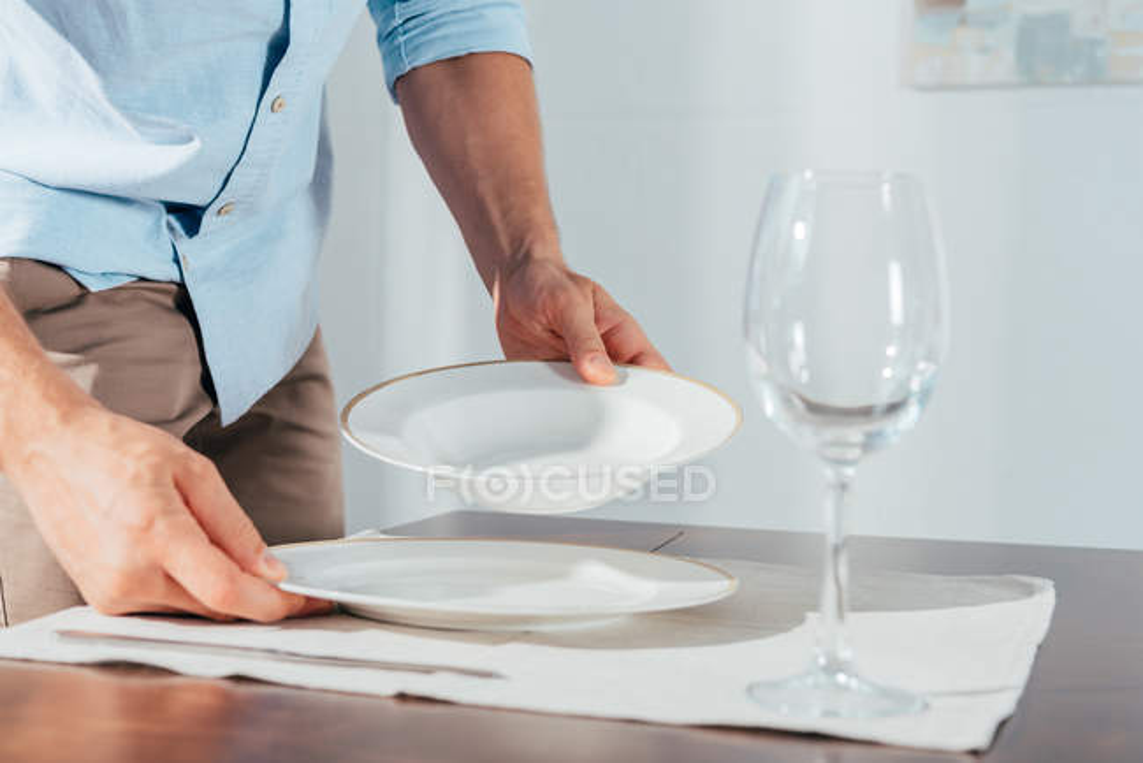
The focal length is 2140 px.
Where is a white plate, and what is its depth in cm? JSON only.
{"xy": [496, 581], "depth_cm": 116.9}
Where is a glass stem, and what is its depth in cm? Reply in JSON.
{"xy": [834, 574], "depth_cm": 96.3}
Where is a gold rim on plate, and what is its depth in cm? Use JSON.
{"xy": [472, 364], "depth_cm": 136.8}
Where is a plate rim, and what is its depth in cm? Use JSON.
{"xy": [505, 614], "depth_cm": 104.5}
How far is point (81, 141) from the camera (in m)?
1.496
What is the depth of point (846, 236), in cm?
93.1
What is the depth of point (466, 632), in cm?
108.4
